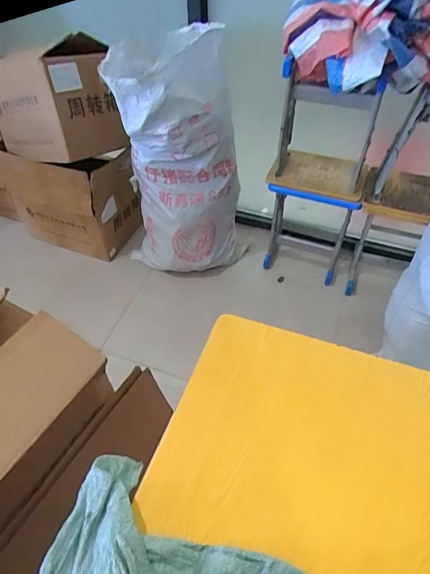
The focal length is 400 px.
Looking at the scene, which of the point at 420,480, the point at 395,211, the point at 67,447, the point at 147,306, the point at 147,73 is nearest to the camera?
the point at 420,480

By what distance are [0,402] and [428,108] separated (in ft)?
3.967

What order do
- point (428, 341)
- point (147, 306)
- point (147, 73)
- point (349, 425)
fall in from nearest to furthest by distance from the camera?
point (349, 425)
point (147, 73)
point (428, 341)
point (147, 306)

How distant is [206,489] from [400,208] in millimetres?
1130

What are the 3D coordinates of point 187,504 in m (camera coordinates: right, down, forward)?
(-0.032, 0.251, 0.463)

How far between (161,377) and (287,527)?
0.921m

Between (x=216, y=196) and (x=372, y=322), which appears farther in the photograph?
(x=372, y=322)

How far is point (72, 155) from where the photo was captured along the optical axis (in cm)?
141.6

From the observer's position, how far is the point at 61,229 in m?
1.627

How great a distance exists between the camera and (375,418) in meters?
0.514

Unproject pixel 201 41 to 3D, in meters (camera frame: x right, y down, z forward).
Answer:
(-0.038, -0.691, 1.131)

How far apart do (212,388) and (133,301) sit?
1101 mm

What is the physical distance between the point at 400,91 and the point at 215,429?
997mm

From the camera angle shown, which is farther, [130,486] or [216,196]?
[216,196]

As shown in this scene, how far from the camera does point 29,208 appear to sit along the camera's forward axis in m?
1.625

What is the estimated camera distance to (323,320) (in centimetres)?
163.3

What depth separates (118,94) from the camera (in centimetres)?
115.6

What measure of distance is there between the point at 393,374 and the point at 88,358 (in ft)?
1.641

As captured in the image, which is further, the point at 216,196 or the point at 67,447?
the point at 216,196

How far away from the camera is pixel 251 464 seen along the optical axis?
0.482m

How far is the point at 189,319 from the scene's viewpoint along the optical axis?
1636mm

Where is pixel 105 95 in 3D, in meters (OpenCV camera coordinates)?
(-0.330, -0.574, 1.207)

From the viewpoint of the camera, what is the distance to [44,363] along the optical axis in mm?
706
